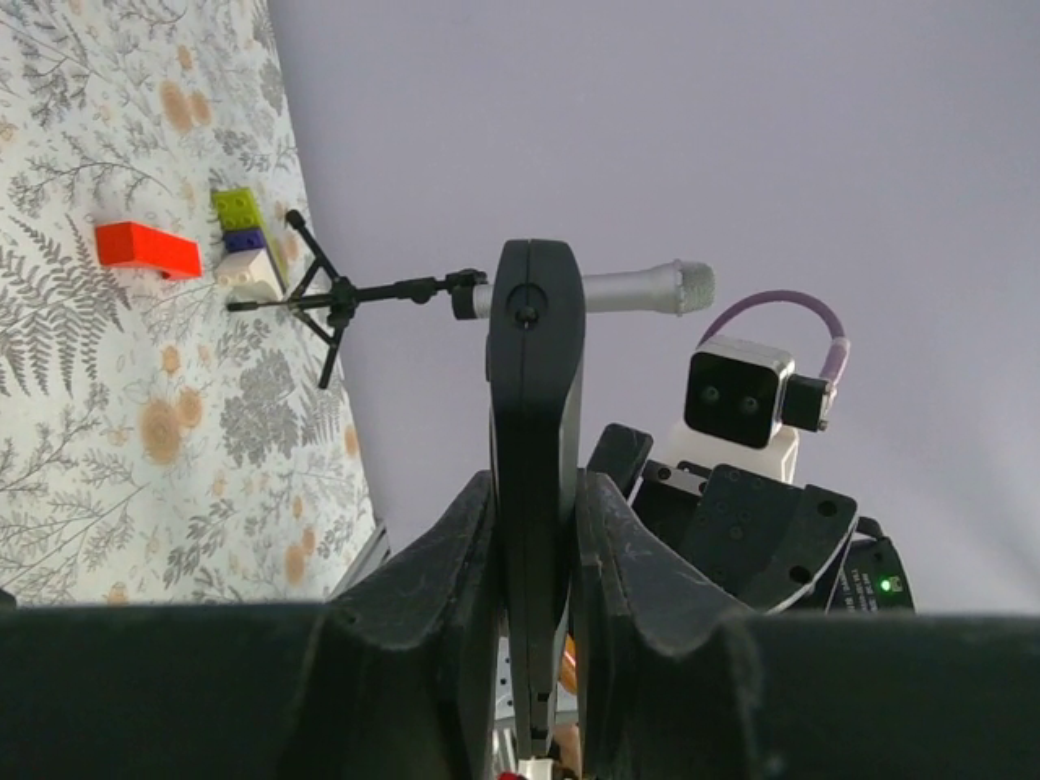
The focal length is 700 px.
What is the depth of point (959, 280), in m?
0.826
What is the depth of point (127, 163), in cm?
48.0
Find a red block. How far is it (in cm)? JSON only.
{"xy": [134, 244], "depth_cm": 43.8}
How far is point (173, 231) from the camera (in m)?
0.525
